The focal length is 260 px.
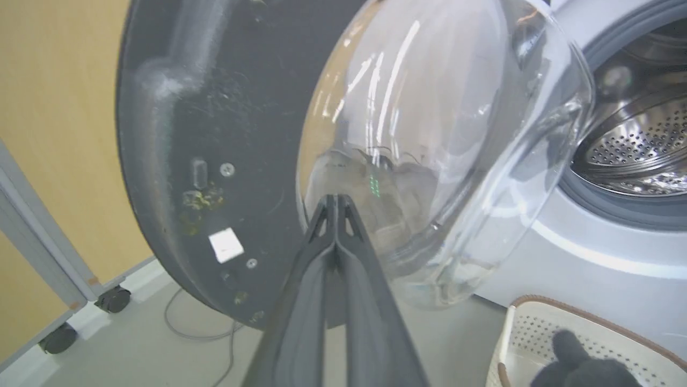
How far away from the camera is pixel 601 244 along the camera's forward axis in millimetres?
430

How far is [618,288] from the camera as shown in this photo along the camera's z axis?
16.88 inches

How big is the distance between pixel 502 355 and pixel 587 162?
1.158ft

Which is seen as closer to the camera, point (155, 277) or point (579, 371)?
point (579, 371)

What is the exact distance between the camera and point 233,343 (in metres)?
0.591

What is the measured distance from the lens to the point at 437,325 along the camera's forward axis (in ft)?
1.973

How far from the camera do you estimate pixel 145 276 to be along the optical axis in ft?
2.580

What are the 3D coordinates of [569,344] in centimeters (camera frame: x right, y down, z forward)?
(42.1, 28.9, 45.0)

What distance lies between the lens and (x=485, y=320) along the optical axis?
59.9 cm

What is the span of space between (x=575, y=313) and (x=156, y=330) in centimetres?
90.3

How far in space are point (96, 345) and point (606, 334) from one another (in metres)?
1.079

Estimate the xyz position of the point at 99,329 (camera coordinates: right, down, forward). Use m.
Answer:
(-0.611, 0.363, 0.632)

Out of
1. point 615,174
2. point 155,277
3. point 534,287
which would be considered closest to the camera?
point 615,174

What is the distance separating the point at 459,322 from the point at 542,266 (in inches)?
9.00

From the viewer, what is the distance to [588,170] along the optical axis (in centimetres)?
41.0

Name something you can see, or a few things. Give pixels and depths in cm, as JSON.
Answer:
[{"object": "castor", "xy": [113, 298], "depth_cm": 68.4}]

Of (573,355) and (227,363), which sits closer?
(573,355)

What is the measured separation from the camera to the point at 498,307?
23.63 inches
